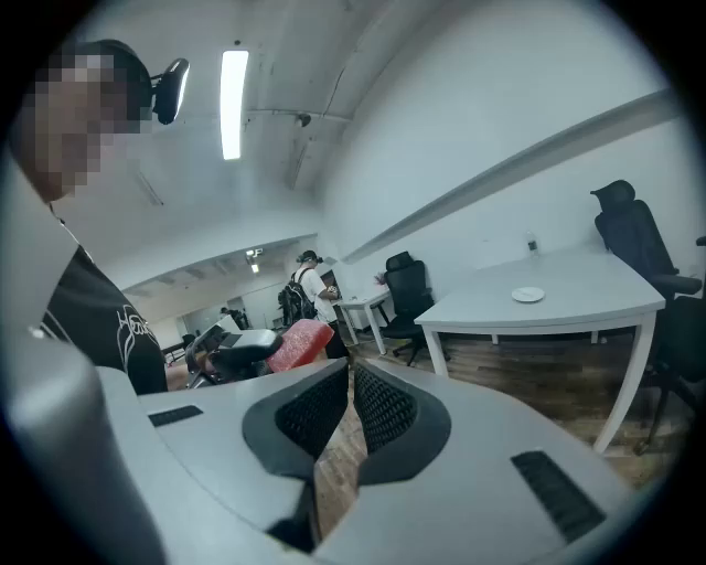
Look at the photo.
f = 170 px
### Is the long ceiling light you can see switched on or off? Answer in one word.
On

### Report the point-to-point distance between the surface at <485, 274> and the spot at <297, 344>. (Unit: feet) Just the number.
4.6

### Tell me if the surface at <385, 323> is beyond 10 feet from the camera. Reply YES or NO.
NO

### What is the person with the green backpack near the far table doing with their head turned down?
The backpack is black rather than green, and the person seems to be looking down towards their hands.

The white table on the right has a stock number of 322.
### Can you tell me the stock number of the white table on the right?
The white table's stock number is 322.

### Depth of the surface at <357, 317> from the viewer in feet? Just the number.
10.0

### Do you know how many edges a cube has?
Twelve edges

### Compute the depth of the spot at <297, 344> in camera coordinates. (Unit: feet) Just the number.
0.5

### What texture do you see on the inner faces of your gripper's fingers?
They have a black, bumpy, grid-like texture.

